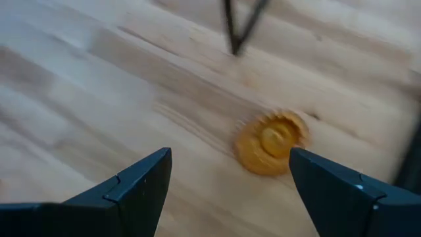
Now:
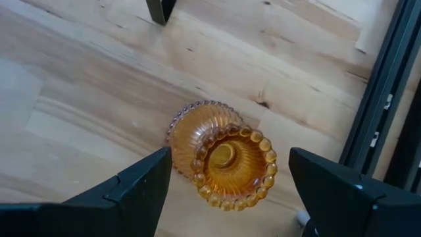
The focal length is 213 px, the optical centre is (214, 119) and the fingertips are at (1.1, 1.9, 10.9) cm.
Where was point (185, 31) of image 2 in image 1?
[253, 60]
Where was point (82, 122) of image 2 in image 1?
[179, 120]
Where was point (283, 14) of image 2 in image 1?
[333, 47]
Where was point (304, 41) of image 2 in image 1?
[354, 67]
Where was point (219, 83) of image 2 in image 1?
[277, 98]
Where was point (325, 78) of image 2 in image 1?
[376, 96]
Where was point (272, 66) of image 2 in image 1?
[323, 86]
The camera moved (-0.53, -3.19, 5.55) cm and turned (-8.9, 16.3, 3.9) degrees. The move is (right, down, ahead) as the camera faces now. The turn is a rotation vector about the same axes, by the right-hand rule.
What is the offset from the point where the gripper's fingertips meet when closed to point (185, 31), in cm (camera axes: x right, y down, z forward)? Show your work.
Match in image 1: (253, 60)
Lens distortion: small
With the camera's turn undone = (253, 60) rotated by (8.9, -16.3, -3.9) degrees = (187, 22)
Disparity in y = 22 - 31 = -9 px, too small to triangulate
Depth ≈ 17.9 cm
Right of the camera = (x - centre x) · depth / focal length = (185 - 214) · 17.9 / 213 = -2.4 cm
Down from the camera = (y - centre y) · depth / focal length = (31 - 119) · 17.9 / 213 = -7.4 cm
Offset = (right, down, depth) - fingertips = (-2.4, -7.4, 17.9) - (1.1, 1.9, 10.9) = (-3.5, -9.3, 7.0) cm
Would the fingertips close on that exact spot? no
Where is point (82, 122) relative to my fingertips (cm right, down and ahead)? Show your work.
Match in image 1: (179, 120)
Lens distortion: small
With the camera's turn undone = (179, 120) rotated by (8.9, -16.3, -3.9) degrees = (110, 90)
Disparity in y = 90 - 122 = -32 px
Pixels from centre = 90 - 119 = -29 px
Depth = (focal length · move down - pixels from centre · move ahead) / disparity = (213 · (-3.19) - (-29) · 5.55) / (-32) = (-679.47 - (-160.95)) / (-32) = -518.52 / (-32) = 16.2 cm
Right of the camera ≈ -10.2 cm
Down from the camera ≈ 0.2 cm
Offset = (right, down, depth) - fingertips = (-10.2, 0.2, 16.2) - (1.1, 1.9, 10.9) = (-11.3, -1.7, 5.3) cm
Would the fingertips close on that exact spot? no
